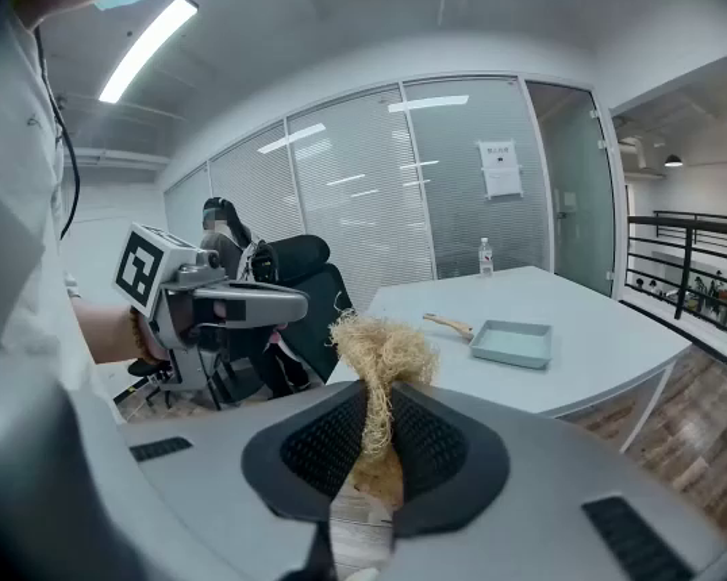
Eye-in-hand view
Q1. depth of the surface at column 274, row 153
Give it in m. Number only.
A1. 1.59

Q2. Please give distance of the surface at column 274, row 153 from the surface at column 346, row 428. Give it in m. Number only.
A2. 2.15

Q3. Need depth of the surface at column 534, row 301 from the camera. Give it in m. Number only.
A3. 0.59

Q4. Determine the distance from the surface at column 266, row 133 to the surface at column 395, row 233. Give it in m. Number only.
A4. 1.54

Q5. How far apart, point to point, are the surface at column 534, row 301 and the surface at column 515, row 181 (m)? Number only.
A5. 1.25

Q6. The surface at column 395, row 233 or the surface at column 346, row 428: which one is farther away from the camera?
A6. surface at column 395, row 233

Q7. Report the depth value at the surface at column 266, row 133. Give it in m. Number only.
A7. 1.54

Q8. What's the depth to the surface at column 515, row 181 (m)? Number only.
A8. 1.23

